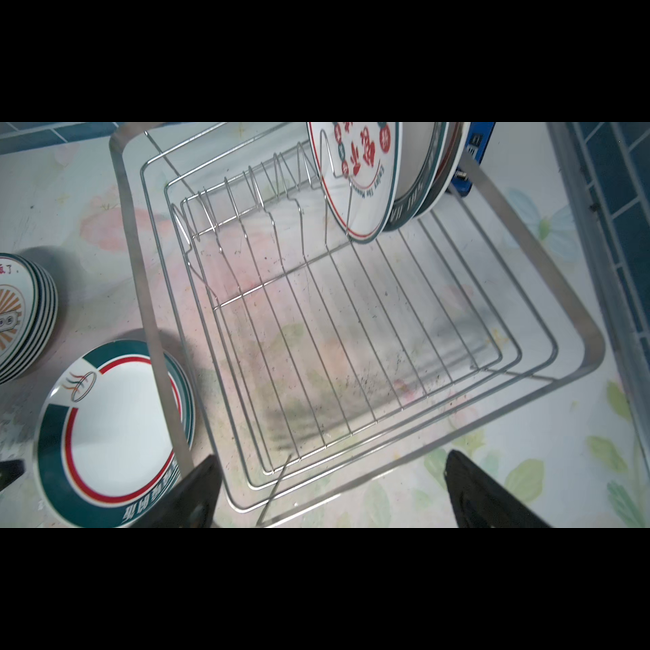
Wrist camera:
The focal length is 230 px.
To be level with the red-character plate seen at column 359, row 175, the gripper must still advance 22 cm.
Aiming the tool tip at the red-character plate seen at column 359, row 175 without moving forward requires 3 cm to the right and 12 cm up.
